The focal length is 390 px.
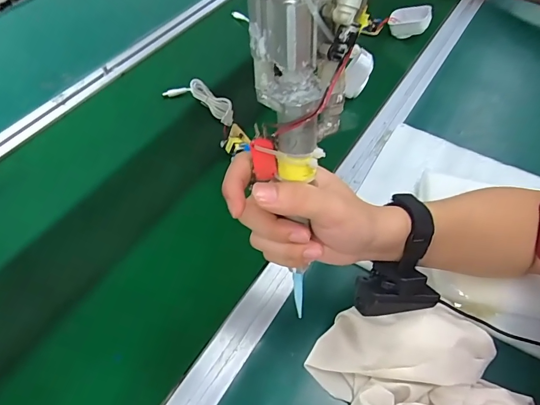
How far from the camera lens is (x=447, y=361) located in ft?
1.153

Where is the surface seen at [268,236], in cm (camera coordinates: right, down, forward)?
(-0.1, 2.4, 28.3)

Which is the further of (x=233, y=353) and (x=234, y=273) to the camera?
(x=234, y=273)

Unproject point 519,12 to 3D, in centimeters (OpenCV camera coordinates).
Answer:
(54.8, -41.8, 86.4)

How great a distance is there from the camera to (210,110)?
61.3 centimetres

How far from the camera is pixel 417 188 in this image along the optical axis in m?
0.525

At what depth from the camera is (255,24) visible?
208 mm

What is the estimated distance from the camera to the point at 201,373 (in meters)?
0.389

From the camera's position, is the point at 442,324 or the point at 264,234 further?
the point at 442,324

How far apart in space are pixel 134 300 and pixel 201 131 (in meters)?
0.257

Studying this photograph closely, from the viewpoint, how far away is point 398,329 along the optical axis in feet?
1.216

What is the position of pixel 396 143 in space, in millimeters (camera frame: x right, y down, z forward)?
(180, -84, 559)

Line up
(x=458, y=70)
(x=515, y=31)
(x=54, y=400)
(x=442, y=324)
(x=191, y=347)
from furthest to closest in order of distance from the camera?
1. (x=515, y=31)
2. (x=458, y=70)
3. (x=191, y=347)
4. (x=54, y=400)
5. (x=442, y=324)

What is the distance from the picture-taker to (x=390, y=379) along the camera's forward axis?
14.27 inches

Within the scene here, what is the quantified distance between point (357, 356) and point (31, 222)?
0.751m

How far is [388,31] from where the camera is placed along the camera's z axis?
0.742 m

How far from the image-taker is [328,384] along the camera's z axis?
1.256ft

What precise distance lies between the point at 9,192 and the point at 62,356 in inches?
19.52

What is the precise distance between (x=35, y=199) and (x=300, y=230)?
2.476ft

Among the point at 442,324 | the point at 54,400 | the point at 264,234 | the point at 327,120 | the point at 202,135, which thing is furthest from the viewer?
the point at 202,135

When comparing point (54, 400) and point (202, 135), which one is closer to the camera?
point (54, 400)

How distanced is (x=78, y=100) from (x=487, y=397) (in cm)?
68.2

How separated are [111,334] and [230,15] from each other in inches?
24.96
